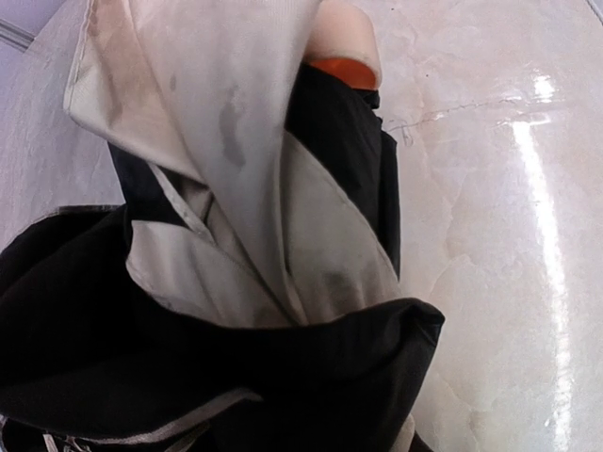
Judging by depth only, is point (x=436, y=52) nearer to the viewer than point (x=313, y=73)? Write 1 for yes and 0 for no.
0
Can you tell how far point (x=552, y=382) is from the camera?
7.2 cm
What distance separates point (x=492, y=223) from the camera?
8.7 cm
Point (x=428, y=120) is how far from the camera?
9.9 cm
What depth would a depth sensor at the camera report for point (x=428, y=294)?
9.3 cm
Depth of point (x=427, y=148) from the viewer?
9.8 cm
